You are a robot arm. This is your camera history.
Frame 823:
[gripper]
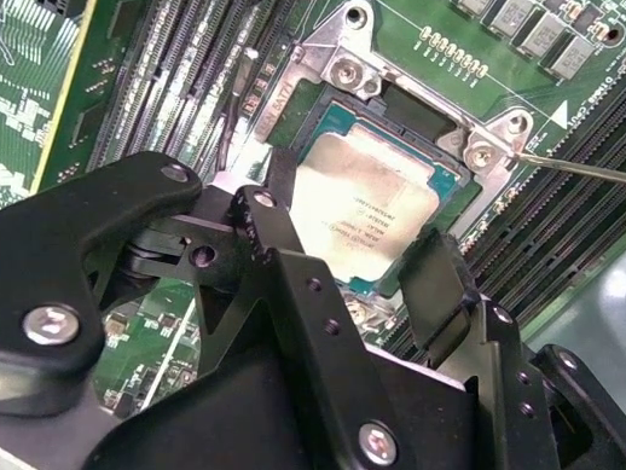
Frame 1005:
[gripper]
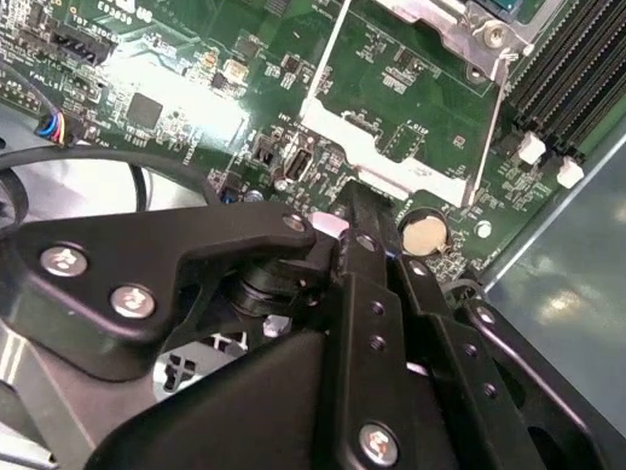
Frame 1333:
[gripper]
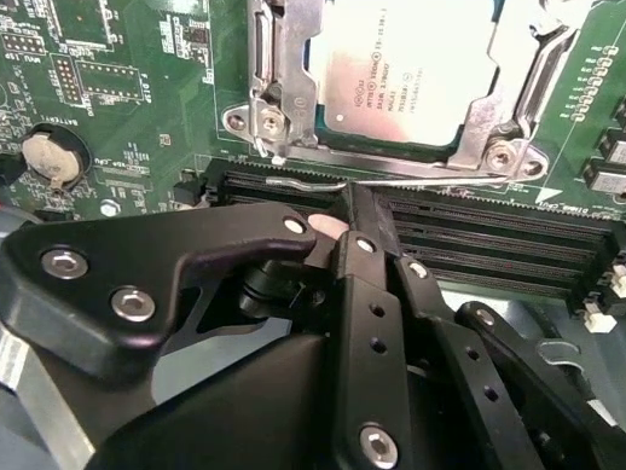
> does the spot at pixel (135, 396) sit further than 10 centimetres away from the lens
no
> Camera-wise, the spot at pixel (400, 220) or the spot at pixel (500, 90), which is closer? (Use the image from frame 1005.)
the spot at pixel (500, 90)
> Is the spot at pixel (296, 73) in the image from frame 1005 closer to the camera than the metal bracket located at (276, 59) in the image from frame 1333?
no
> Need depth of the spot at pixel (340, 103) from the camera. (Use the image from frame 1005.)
about 18.3 centimetres
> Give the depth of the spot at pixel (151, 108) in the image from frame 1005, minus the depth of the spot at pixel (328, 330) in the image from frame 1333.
8.9 centimetres
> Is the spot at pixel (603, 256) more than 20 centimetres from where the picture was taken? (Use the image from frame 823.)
no
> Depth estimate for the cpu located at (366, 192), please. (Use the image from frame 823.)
about 14.6 centimetres
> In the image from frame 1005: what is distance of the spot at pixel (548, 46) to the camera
about 17.2 centimetres
